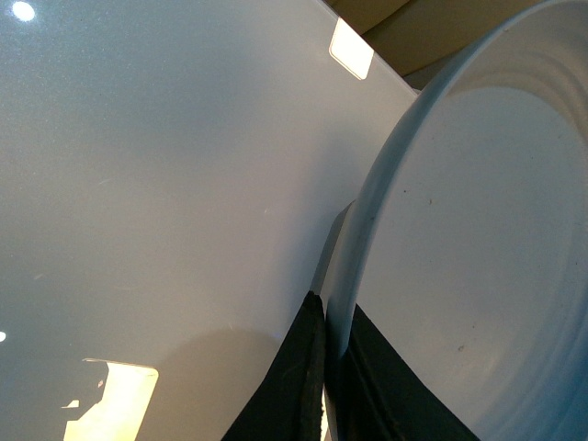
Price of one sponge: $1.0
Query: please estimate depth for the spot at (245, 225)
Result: 40.8 centimeters
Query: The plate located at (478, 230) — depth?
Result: 14.3 centimeters
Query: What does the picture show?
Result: A close view of black gripper fingers at the rim of a pale, round dish, above a smooth grey surface with bright reflections.
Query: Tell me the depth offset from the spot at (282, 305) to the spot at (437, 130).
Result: -31.4 centimeters
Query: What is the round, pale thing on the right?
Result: It looks like a plate or shallow dish.
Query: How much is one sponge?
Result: One sponge costs $1.0.
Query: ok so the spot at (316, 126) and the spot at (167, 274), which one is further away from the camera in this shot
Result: The spot at (316, 126)
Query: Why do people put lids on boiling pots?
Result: A lid traps heat, so the water boils faster.
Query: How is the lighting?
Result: Dim, with bright reflections
